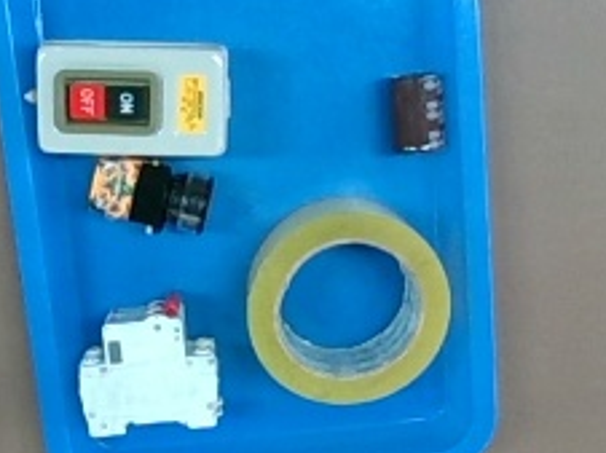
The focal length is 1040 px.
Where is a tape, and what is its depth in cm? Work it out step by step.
Pixel: (339, 376)
Edge pixels: (348, 199), (348, 403)
Size in pixels = 403 - 199 = 204 px
Actual size ≈ 11.6 cm
Depth = focal length × actual size / size in pixels = 1040 × 11.6 / 204 = 59.1 cm
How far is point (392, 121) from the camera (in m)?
0.588
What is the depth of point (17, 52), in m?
0.562
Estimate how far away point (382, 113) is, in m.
0.600
